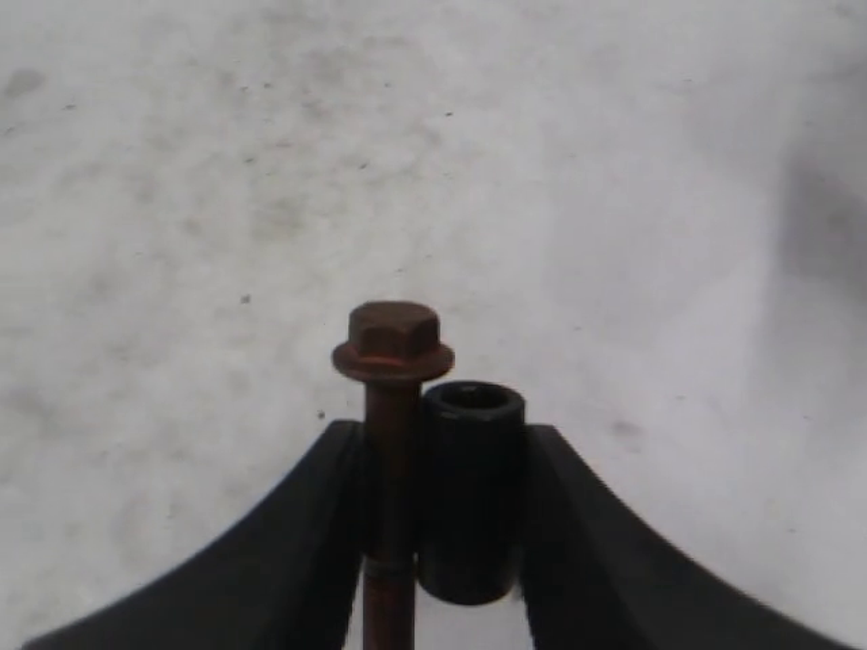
Q1. open gripper how much for the black sleeve located at column 470, row 489 (centimeters)? Return JSON.
A1. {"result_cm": 1.7}

Q2. Tell me the actual length of the black sleeve located at column 470, row 489. (Unit: centimeters) Return JSON.
A2. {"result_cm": 3.7}

Q3. How far away from the viewer does the rusty hex-head bolt located at column 394, row 345 sit (centimeters)? Return JSON.
A3. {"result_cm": 10.8}

Q4. the depth at the black sleeve located at column 470, row 489 (centimeters)? Return JSON.
A4. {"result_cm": 10.9}

